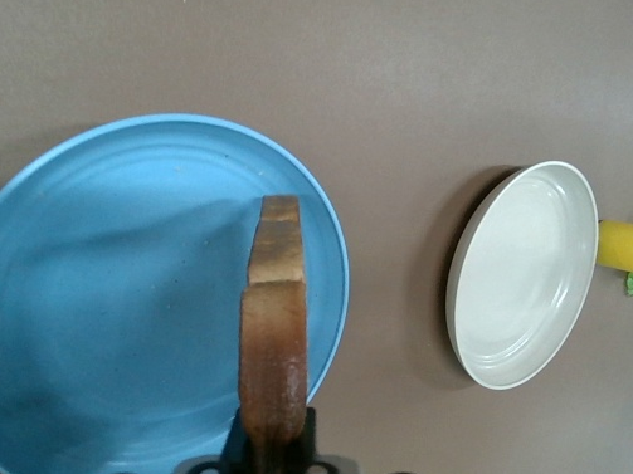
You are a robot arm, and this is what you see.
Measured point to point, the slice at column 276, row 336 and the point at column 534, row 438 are 50.6 cm apart.
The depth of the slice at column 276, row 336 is 13.9 cm.
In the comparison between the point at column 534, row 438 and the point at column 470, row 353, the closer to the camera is the point at column 470, row 353.
